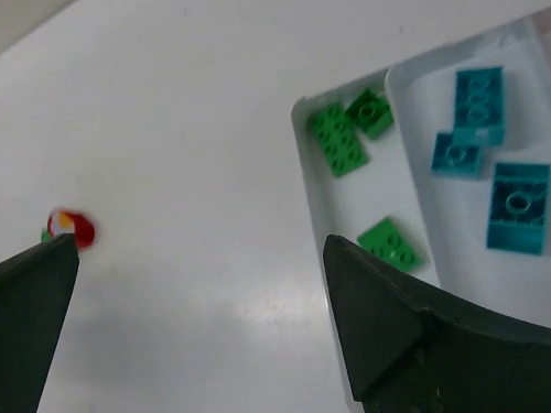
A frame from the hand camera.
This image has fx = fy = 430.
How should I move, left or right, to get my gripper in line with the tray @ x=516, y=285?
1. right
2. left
1. right
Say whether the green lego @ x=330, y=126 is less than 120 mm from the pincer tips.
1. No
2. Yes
1. No
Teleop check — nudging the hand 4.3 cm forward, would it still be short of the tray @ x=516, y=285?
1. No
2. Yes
2. Yes
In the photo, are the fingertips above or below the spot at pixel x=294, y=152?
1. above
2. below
2. below
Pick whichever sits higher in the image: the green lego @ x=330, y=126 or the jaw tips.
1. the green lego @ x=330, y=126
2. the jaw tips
1. the green lego @ x=330, y=126
